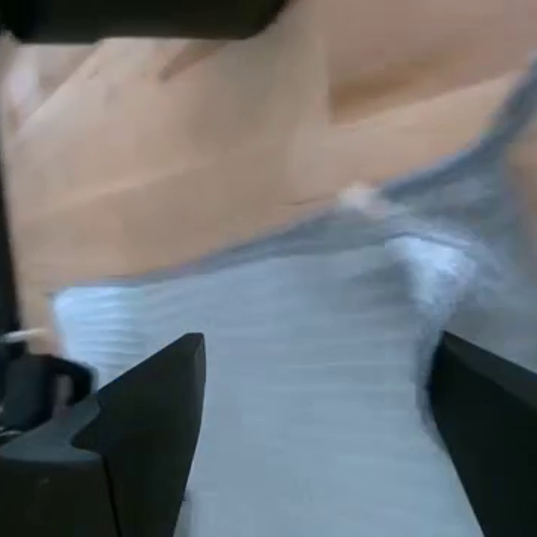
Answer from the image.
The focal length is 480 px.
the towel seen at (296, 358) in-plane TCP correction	0 cm left / 4 cm down.
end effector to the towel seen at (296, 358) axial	6 cm.
